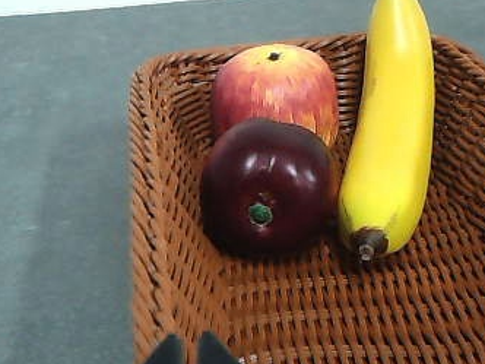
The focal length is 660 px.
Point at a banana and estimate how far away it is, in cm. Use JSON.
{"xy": [382, 193], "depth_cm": 28.7}
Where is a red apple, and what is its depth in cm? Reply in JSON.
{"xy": [275, 82], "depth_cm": 33.3}
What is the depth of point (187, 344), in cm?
22.0
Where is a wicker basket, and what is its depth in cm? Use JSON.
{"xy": [479, 354], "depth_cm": 25.9}
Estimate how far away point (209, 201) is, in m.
0.300
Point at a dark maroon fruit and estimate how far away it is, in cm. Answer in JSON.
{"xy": [265, 192], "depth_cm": 28.7}
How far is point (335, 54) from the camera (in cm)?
39.9
